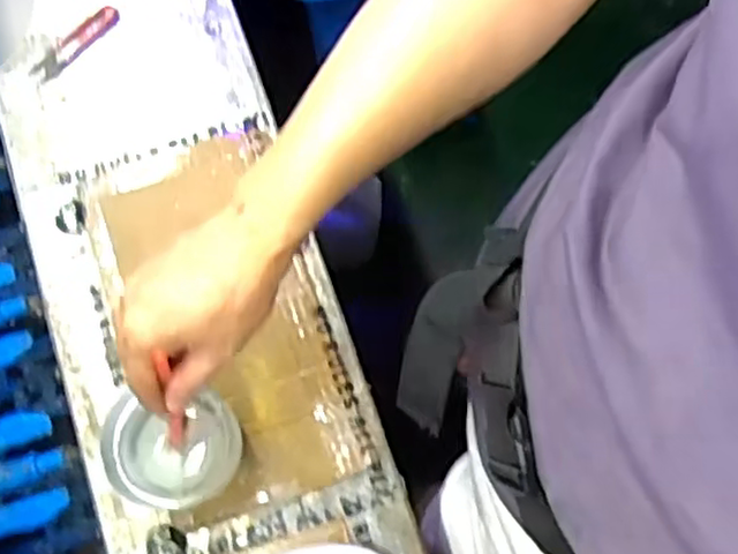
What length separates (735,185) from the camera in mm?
243

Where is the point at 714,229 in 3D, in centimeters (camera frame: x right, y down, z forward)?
(11.5, -1.6, 25.8)

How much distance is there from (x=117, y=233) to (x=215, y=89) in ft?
0.530

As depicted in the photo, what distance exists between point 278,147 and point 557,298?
178 millimetres

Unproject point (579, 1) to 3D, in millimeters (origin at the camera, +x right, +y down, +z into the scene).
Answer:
(107, -140, 393)

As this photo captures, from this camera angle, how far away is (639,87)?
0.343 meters

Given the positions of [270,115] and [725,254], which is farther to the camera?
[270,115]

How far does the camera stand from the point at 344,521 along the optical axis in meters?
0.612

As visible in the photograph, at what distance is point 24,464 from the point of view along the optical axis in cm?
64.2

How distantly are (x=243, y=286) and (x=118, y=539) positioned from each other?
300mm

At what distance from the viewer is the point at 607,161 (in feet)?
1.112

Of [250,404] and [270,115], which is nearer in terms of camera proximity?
[250,404]

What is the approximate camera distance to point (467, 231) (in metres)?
1.379

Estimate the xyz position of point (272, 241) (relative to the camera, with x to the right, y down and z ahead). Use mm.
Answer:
(-52, -19, 421)

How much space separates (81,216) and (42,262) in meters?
0.051

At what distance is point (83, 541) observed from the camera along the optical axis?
2.629ft

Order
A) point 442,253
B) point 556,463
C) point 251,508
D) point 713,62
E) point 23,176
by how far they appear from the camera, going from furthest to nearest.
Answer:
1. point 442,253
2. point 23,176
3. point 251,508
4. point 556,463
5. point 713,62

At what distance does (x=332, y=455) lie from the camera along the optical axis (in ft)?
2.044

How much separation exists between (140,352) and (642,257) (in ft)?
0.893

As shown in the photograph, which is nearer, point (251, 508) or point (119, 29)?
point (251, 508)

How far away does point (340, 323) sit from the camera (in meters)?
0.657

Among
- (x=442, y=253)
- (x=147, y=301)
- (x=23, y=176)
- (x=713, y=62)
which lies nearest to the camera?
(x=713, y=62)

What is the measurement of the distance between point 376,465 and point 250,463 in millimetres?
101
